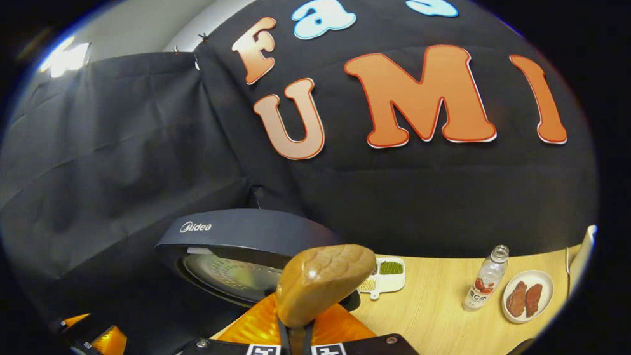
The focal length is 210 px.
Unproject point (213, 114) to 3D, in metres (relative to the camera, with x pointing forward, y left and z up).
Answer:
(0.888, 0.494, 0.373)

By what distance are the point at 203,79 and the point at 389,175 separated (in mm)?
986

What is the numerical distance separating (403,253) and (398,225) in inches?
4.98

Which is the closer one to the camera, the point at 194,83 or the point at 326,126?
the point at 326,126

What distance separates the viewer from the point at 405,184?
1.834ft

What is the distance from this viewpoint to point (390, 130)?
0.529 m

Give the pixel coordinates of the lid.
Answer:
[246, 244]

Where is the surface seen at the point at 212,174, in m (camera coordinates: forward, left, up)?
(0.860, 0.473, 0.022)

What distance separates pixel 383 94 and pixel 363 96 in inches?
2.30

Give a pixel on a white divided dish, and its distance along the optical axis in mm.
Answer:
(387, 276), 492 mm

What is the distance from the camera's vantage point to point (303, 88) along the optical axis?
0.618 meters

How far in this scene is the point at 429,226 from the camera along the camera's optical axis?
55.1cm

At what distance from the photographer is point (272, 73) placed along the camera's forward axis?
653 mm

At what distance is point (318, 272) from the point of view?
0.075 metres

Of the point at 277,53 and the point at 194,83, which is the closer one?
the point at 277,53

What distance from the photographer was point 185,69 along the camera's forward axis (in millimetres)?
794

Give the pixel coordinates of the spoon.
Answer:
(320, 282)

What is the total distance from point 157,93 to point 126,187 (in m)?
0.529

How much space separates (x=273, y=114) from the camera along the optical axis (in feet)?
2.412

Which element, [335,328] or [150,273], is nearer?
[335,328]
